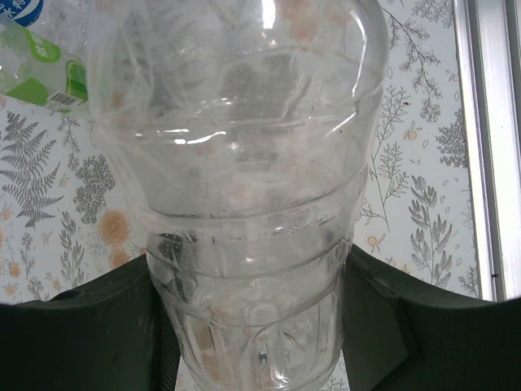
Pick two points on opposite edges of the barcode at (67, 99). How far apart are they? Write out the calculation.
Actual size ≈ 2.3 cm
Edges: (54, 95), (75, 103)
Size in pixels = √((75 - 54)² + (103 - 95)²) = 22 px
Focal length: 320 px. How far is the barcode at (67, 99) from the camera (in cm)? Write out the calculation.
Depth = focal length × actual size / size in pixels = 320 × 2.3 / 22 = 33.5 cm
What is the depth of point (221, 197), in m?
0.345
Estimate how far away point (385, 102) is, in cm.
30.7
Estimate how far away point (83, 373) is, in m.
0.064
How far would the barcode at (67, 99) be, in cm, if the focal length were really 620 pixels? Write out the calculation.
Depth = focal length × actual size / size in pixels = 620 × 2.3 / 22 = 64.8 cm
